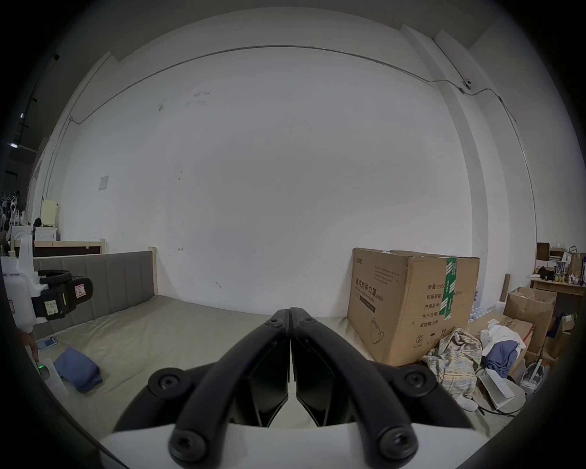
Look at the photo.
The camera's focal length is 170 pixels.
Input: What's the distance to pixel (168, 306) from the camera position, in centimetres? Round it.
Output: It's about 94 centimetres away.
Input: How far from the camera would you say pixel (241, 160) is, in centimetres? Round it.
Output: Approximately 114 centimetres.
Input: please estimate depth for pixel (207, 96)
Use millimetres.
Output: Depth: 1150 millimetres.
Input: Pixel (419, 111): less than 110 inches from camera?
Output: Yes
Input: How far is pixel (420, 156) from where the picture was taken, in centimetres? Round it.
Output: I'd estimate 113 centimetres.
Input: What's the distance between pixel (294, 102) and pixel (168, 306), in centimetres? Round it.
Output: Around 181 centimetres.
